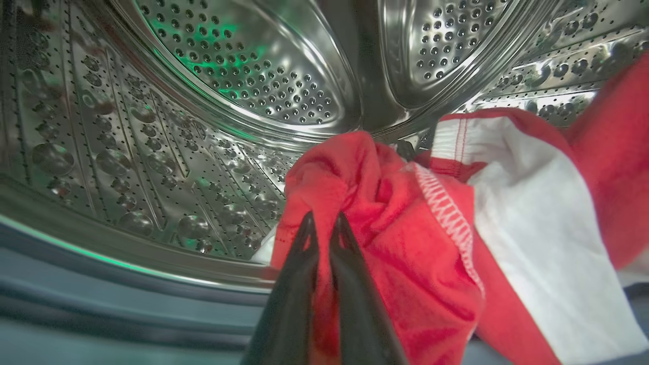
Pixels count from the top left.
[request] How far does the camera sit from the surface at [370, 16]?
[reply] 28.0cm.
